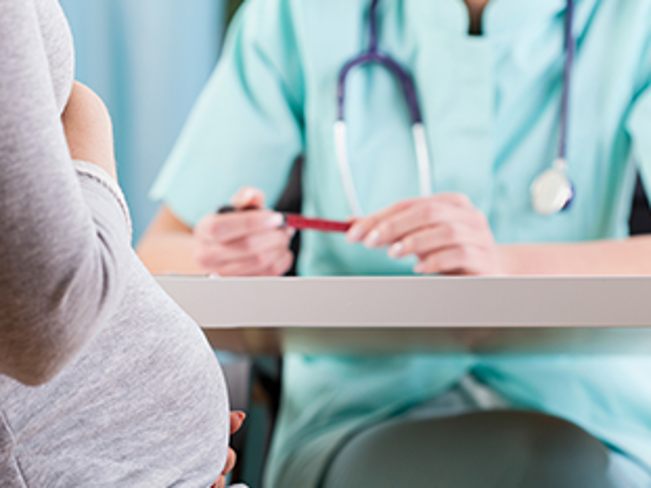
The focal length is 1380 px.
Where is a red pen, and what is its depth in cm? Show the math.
Position in the image: (304, 220)
Opposite edges: (218, 210), (348, 227)
Apparent size = √((348 − 218)² + (227 − 210)²) = 131 px
True size ≈ 13.5 cm
Depth = focal length × true size / apparent size = 1380 × 13.5 / 131 = 142.2 cm
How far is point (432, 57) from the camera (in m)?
1.75
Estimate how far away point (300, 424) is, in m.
1.66
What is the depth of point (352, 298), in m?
1.12
